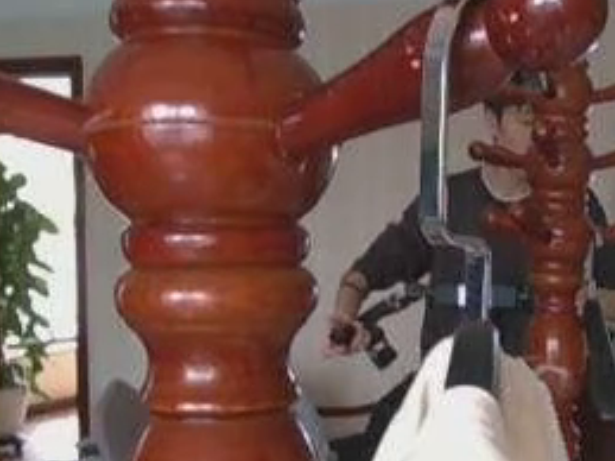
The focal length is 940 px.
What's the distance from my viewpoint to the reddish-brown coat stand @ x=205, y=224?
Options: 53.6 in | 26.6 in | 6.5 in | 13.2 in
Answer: 13.2 in
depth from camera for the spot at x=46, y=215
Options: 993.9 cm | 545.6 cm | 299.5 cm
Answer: 545.6 cm
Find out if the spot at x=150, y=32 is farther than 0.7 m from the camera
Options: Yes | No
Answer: No
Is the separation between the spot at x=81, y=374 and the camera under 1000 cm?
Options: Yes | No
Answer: Yes
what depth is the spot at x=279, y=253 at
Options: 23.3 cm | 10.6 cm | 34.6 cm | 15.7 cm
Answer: 34.6 cm
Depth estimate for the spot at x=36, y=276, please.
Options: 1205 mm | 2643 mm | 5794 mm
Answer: 5794 mm
